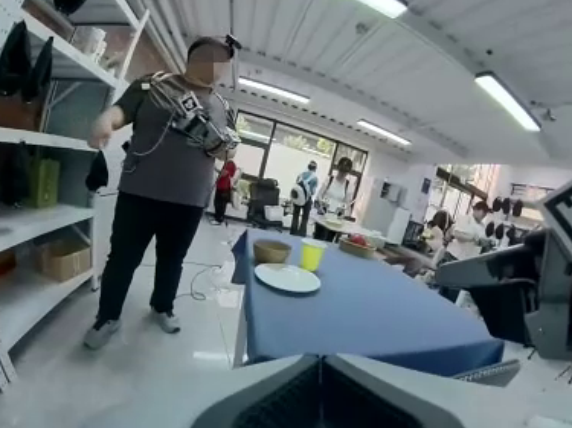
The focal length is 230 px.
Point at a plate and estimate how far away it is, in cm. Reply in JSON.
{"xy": [293, 279], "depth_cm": 51.8}
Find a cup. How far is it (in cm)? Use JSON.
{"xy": [313, 249], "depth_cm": 61.7}
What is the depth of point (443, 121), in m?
3.40
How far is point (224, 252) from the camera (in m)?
2.87
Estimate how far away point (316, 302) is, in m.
0.46
